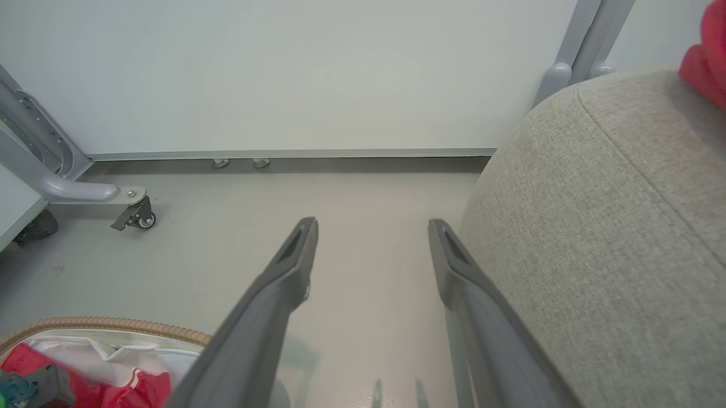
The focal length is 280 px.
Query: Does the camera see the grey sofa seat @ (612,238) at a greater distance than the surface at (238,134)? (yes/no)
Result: no
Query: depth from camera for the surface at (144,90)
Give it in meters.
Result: 0.48 meters
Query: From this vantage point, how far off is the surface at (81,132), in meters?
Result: 0.56 meters
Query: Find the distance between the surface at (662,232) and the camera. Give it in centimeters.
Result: 11 centimeters
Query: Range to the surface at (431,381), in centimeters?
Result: 35 centimeters
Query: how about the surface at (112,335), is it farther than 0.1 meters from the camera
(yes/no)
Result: yes
